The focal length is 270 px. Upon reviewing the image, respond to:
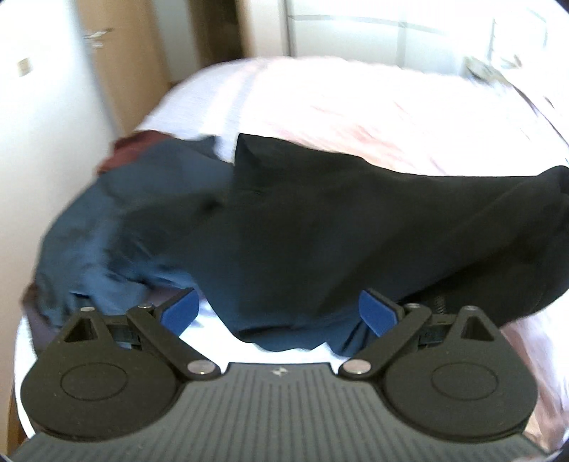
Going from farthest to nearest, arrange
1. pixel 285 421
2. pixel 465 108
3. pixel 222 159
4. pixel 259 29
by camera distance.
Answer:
pixel 259 29 > pixel 465 108 > pixel 222 159 > pixel 285 421

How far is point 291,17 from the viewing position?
144.9 cm

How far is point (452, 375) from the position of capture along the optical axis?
0.05 meters

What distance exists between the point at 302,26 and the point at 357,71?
0.99 metres

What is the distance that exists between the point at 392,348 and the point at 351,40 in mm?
2141

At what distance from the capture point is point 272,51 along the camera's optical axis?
5.317ft

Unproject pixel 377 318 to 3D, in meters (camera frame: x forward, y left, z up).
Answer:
(0.117, -0.044, -0.037)

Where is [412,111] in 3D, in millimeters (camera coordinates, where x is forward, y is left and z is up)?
(760, -430, 429)

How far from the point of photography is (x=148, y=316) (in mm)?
89

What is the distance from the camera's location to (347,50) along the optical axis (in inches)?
62.84

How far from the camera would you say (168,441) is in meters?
0.04

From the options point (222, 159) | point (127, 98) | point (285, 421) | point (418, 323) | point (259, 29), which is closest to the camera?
point (285, 421)

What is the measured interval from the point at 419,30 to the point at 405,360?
90.21 inches

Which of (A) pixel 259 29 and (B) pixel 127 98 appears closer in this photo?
(B) pixel 127 98

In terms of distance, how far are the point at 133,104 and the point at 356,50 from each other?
1.56m

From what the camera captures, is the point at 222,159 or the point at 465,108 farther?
the point at 465,108

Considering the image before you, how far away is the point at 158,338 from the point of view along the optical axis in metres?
0.08

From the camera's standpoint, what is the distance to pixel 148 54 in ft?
3.80

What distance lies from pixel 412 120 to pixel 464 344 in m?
0.85

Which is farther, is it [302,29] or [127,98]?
[302,29]

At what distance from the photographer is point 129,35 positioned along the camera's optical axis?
3.159 ft

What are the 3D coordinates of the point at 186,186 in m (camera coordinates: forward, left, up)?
(0.394, 0.151, 0.081)

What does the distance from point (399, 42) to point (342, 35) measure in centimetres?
44.3
